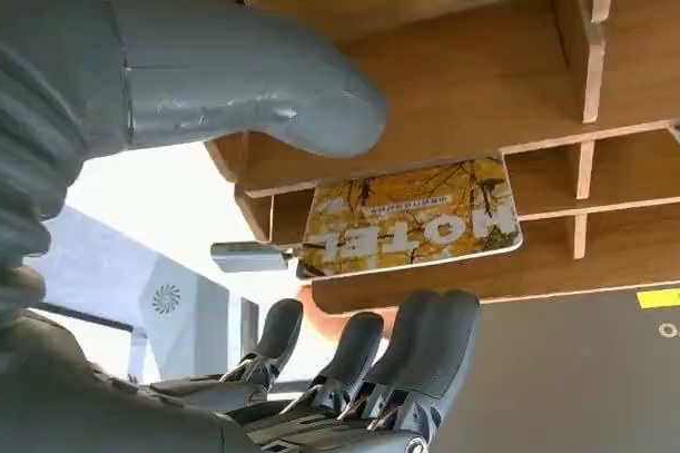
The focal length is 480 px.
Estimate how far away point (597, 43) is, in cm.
10.7
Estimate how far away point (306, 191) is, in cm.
16.5
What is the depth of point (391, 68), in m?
0.15
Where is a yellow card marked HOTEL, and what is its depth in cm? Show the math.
Location: (412, 218)
Edges: (303, 236), (513, 201)
Apparent size = √((513 - 303)² + (236 - 201)²) = 213 px
Physical size ≈ 5.4 cm
Distance from the camera = focal length × physical size / apparent size = 480 × 5.4 / 213 = 12.2 cm
